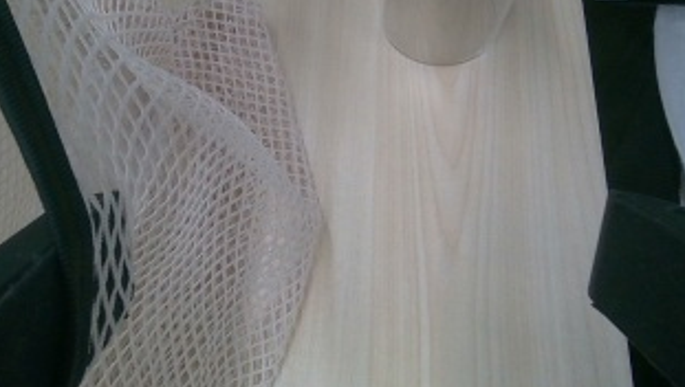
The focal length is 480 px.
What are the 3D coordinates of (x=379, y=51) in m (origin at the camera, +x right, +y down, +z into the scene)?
(0.020, -0.077, 0.257)

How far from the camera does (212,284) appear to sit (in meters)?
0.22

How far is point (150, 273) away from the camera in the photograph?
0.22 metres

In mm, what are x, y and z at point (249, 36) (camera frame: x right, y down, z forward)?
(-49, -83, 246)

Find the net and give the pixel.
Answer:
[177, 185]

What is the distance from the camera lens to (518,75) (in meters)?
0.25

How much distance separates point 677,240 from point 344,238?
0.16 meters

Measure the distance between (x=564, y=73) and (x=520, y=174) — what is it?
6.1cm

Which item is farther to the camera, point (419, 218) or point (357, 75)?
point (357, 75)

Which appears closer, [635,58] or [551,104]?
[551,104]

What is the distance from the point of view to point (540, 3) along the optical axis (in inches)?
10.29

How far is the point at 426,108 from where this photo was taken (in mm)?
246

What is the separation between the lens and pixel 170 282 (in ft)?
0.72

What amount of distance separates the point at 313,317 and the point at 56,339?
0.16m

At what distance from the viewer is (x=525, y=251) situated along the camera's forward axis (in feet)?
0.73

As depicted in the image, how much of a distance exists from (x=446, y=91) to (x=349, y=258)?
0.10m

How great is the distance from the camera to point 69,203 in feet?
0.22

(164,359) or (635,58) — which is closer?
(164,359)
